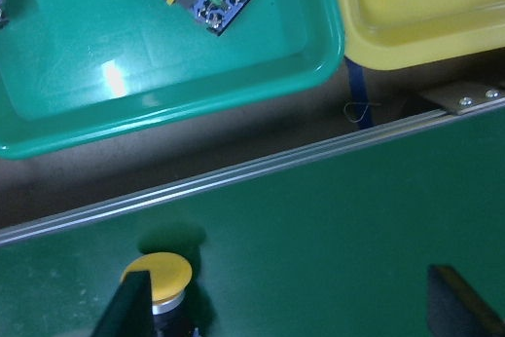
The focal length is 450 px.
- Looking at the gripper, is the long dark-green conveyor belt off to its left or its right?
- right
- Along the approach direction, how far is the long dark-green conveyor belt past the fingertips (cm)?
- 10.2 centimeters
